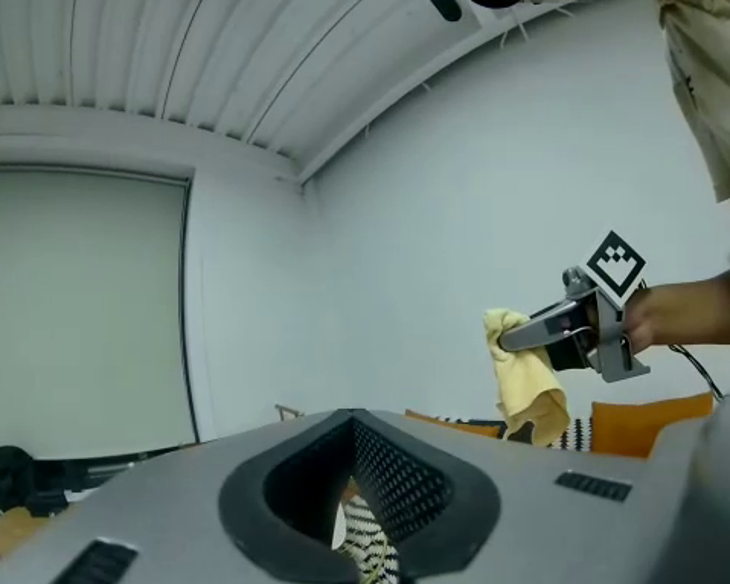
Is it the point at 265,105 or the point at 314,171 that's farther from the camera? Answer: the point at 314,171
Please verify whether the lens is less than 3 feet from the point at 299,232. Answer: nope
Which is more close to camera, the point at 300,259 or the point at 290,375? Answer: the point at 290,375
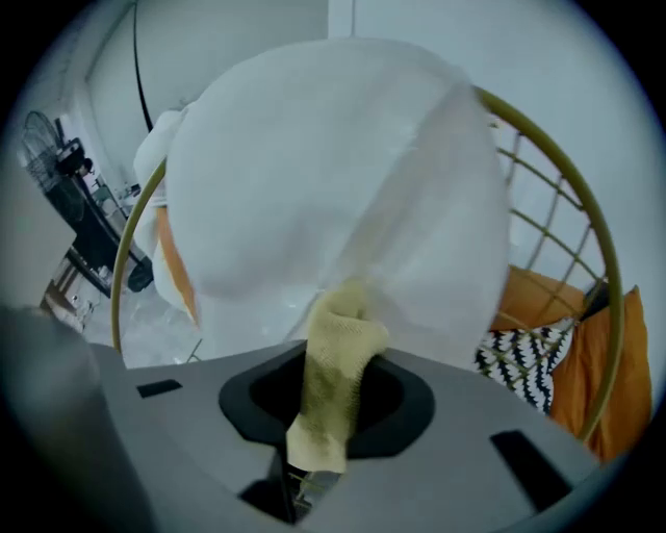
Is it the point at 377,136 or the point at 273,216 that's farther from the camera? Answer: the point at 273,216
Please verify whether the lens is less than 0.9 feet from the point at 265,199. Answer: yep
